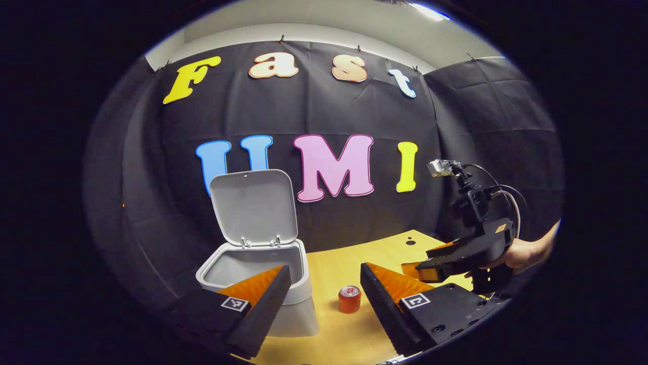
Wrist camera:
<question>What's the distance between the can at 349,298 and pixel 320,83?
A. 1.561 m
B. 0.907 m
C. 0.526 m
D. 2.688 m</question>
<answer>B.</answer>
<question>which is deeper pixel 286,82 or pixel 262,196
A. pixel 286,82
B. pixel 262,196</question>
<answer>A.</answer>
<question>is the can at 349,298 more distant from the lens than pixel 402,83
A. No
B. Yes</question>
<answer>A.</answer>
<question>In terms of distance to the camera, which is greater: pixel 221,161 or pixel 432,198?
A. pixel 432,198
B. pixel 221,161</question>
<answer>A.</answer>
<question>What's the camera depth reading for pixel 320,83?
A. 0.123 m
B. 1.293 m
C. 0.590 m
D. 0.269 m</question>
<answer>C.</answer>
